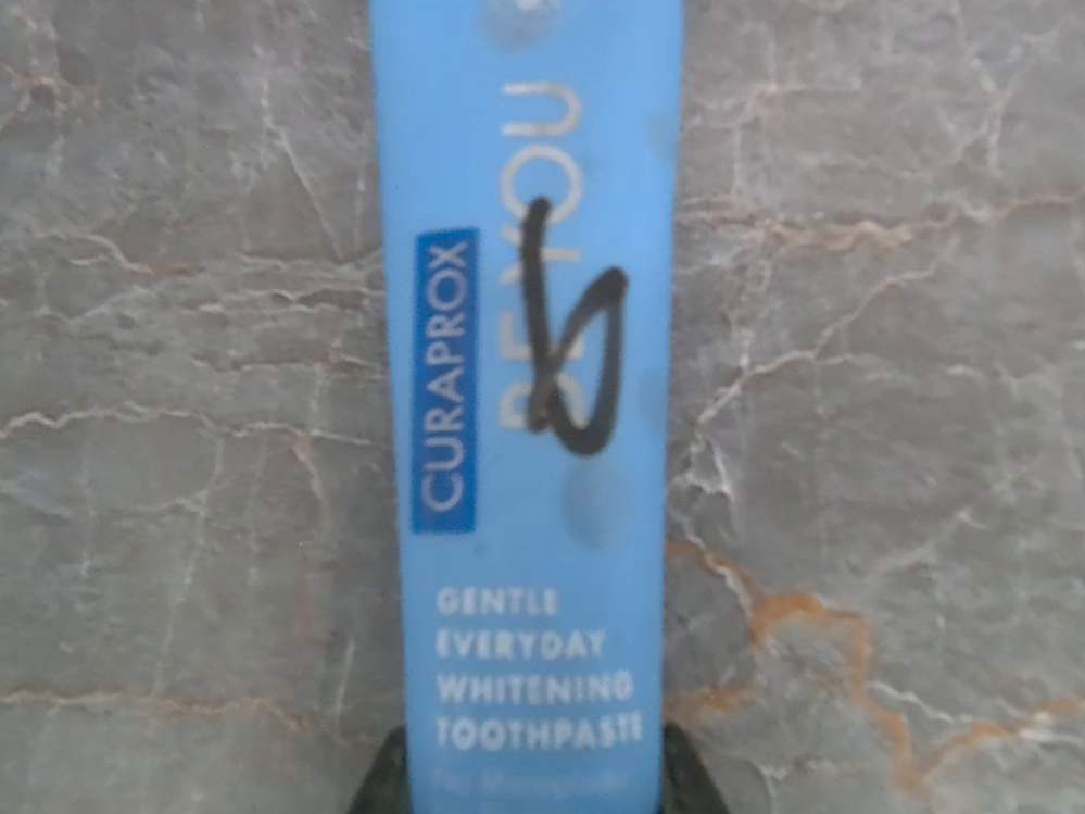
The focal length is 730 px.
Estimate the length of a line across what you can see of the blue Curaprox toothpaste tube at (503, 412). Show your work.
True span ~ 3.1 cm
Opposite edges: (395, 412), (665, 412)
Span in the image = 665 - 395 = 270 px
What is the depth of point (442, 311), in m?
0.085
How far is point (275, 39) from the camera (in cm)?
11.1
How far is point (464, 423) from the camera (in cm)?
8.2
